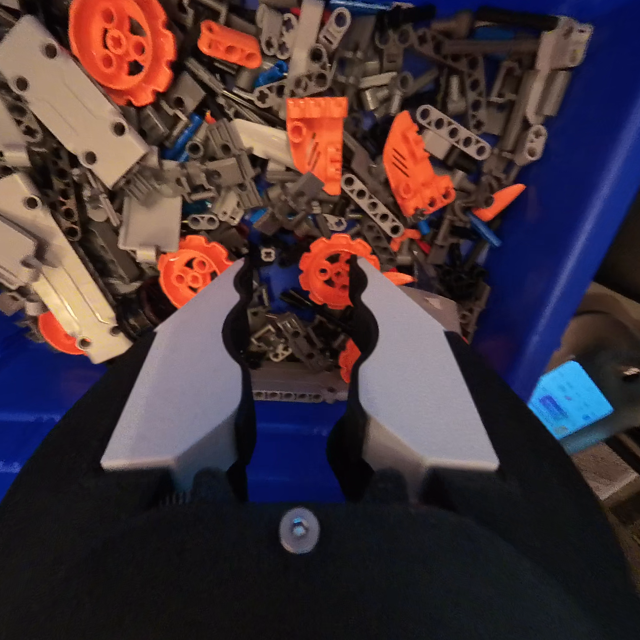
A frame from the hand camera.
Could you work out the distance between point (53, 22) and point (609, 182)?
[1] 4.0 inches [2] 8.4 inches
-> 2
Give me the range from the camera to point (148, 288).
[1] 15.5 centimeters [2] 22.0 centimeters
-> 1
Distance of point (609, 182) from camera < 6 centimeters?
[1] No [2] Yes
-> 1
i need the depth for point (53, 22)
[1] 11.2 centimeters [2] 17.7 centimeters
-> 1
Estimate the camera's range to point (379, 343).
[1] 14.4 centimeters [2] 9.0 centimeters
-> 2
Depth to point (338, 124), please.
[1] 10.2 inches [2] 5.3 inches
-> 2
